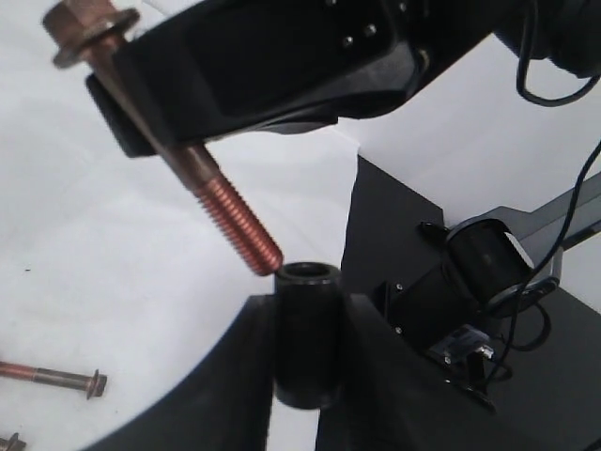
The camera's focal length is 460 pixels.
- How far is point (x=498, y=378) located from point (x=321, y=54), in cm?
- 56.9 cm
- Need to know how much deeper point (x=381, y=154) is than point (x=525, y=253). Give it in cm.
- 35.3 cm
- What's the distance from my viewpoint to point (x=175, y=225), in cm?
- 46.5 cm
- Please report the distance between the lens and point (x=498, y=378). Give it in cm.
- 57.6 cm
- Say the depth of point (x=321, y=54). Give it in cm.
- 12.5 cm
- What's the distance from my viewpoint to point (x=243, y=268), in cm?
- 47.6 cm
